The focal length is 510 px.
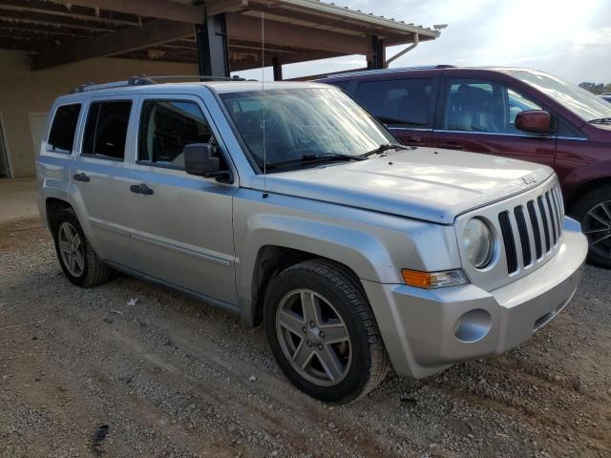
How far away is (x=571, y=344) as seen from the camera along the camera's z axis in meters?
3.48

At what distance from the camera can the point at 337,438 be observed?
265cm

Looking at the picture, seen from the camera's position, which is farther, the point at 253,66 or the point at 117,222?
the point at 253,66

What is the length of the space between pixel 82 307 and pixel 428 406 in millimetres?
3211

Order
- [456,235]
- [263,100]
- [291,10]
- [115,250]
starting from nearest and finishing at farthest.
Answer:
[456,235] → [263,100] → [115,250] → [291,10]

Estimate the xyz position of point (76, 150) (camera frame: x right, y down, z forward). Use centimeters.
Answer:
(-212, -73, 476)

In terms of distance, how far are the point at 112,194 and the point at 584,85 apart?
1041 inches

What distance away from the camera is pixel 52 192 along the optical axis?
16.5 ft

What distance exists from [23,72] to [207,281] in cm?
1348

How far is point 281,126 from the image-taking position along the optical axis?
3.50m

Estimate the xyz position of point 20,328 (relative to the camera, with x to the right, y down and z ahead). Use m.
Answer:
(-2.35, 0.82, 4.23)

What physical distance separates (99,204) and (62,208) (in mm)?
997

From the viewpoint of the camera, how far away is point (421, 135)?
18.6 ft

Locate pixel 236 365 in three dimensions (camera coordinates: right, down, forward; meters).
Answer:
(-0.46, 0.92, 3.42)

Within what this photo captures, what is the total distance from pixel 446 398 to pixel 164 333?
2.17 m

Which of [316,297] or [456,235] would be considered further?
[316,297]

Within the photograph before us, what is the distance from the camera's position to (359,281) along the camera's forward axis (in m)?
2.67

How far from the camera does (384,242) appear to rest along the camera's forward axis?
2471mm

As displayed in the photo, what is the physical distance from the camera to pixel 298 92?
3938 mm

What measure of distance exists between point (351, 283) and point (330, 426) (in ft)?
2.56

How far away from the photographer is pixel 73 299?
15.9 ft

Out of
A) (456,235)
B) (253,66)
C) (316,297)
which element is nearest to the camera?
(456,235)
